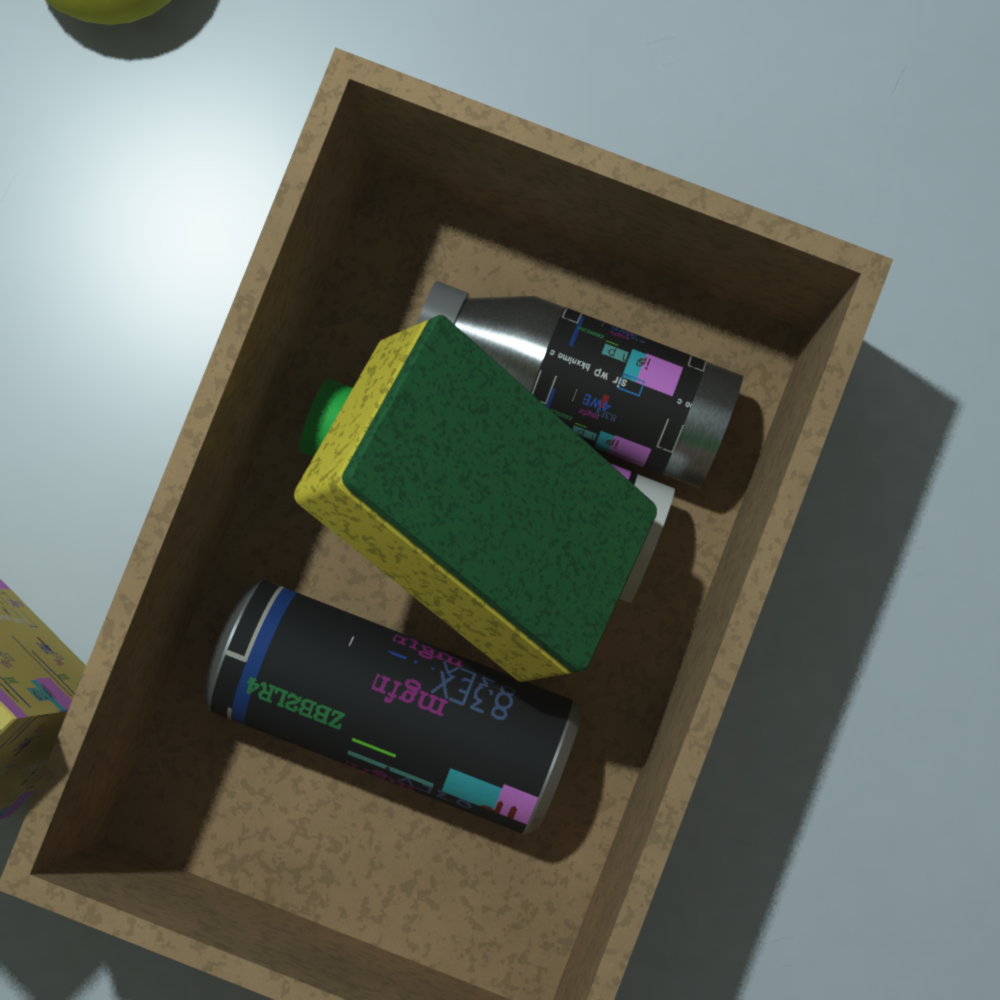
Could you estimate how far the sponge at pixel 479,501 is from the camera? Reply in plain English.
It's roughly 63.2 cm from the lens.

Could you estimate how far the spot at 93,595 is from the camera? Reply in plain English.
It's roughly 75.5 cm from the lens.

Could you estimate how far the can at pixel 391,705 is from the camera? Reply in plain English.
It's roughly 69.6 cm from the lens.

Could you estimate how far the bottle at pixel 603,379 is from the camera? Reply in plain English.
It's roughly 71.1 cm from the lens.

